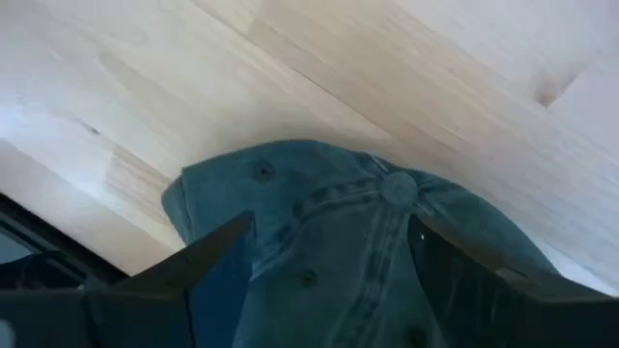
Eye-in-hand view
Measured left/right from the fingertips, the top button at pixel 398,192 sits 3.1 cm to the right.
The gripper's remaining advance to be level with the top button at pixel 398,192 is 3.4 cm.
